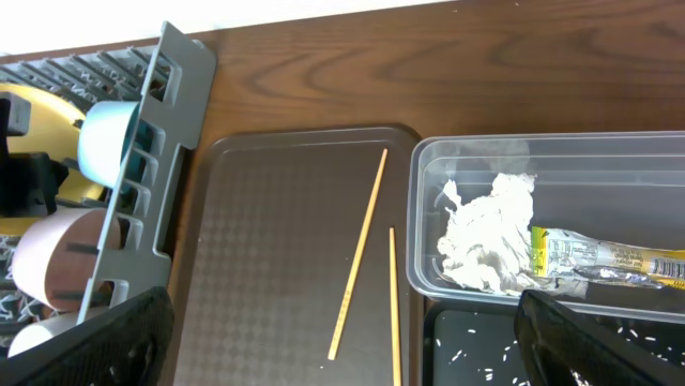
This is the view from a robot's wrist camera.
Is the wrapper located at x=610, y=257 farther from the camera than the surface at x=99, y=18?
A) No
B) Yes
A
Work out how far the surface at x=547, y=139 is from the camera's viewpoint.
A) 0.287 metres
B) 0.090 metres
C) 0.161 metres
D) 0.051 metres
A
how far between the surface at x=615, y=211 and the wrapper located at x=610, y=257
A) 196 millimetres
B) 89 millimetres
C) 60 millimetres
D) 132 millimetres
C
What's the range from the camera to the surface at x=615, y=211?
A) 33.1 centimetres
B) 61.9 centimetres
A
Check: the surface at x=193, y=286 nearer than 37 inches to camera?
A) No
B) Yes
B
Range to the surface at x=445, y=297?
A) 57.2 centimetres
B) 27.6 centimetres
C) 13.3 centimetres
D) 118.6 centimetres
B
